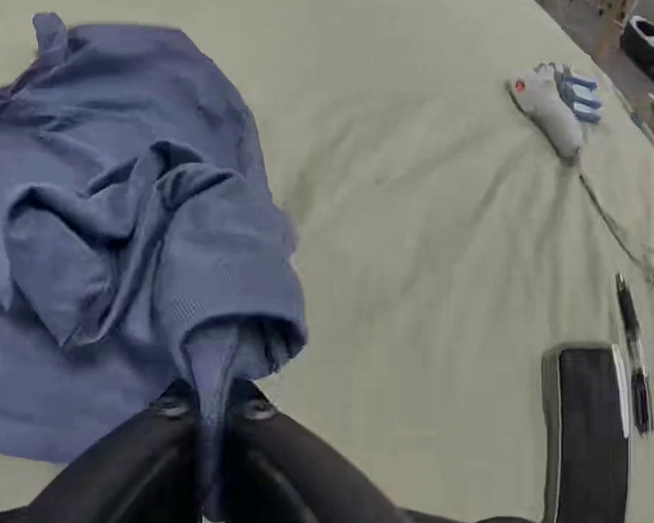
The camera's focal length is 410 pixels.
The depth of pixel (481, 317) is 27 cm.
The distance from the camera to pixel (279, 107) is 33 cm.
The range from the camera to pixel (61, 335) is 16 cm.
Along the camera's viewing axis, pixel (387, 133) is 34 cm out.
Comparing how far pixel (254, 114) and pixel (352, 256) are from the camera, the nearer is pixel (352, 256).
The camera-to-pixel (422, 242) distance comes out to 29 cm.
